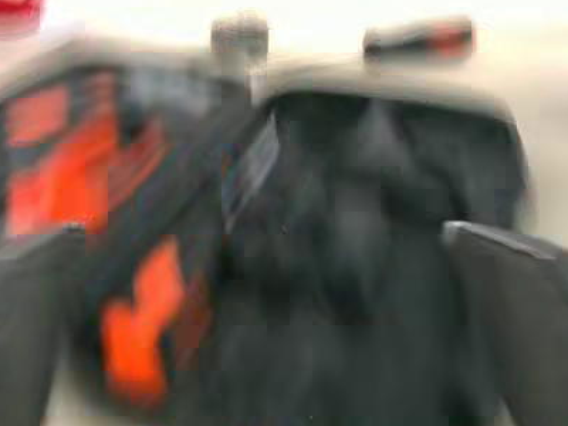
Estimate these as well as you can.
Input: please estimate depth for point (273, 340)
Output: 0.190m.
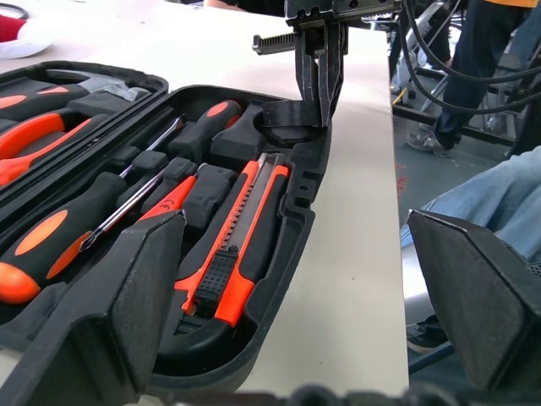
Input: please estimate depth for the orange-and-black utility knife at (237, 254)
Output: 0.161m.
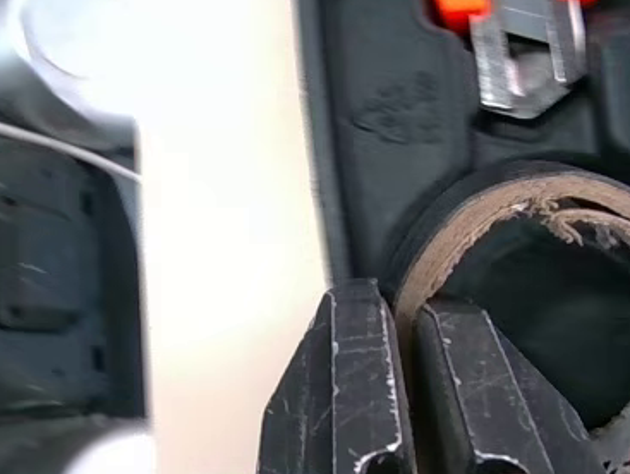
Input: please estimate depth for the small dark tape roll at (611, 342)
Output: 0.103m.
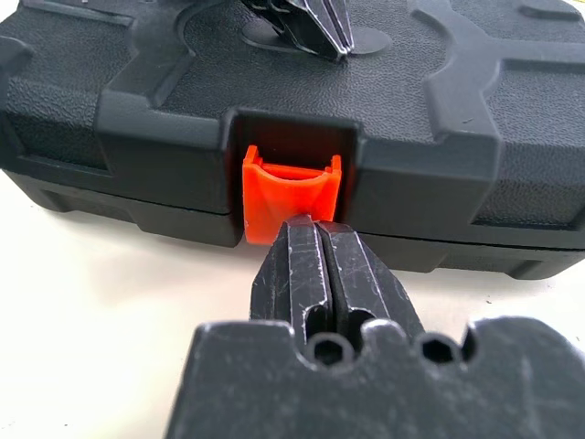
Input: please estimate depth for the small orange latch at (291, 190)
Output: 0.092m.
